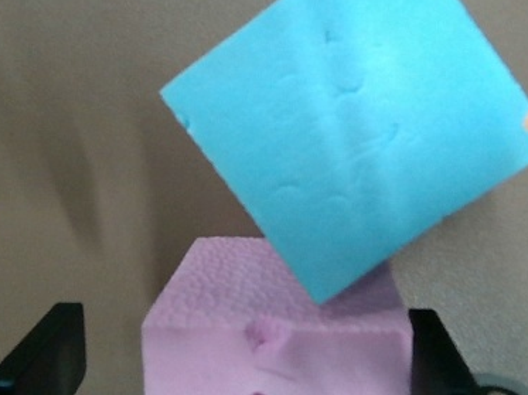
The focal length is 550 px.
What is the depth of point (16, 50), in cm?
17.7
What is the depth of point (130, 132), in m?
0.18
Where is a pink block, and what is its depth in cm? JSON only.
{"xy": [258, 374], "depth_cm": 12.2}
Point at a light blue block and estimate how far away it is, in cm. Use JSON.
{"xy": [358, 112], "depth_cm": 11.3}
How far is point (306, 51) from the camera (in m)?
0.11
